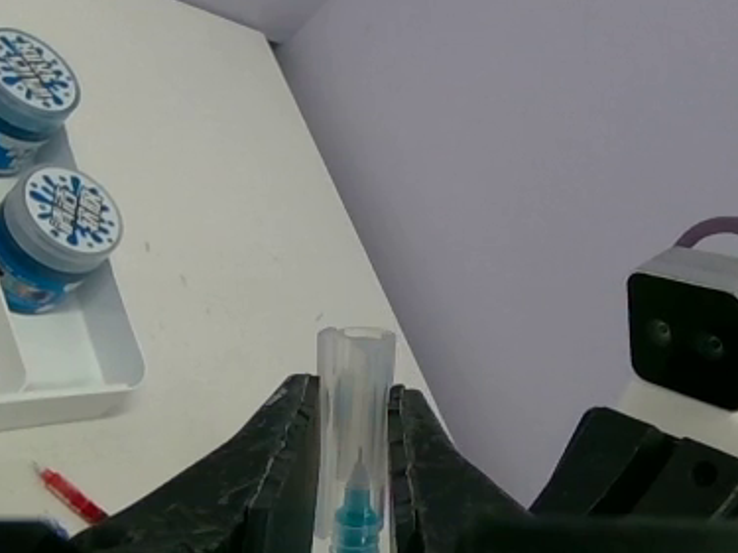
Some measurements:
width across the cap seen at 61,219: 61 mm
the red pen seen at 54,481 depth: 429 mm
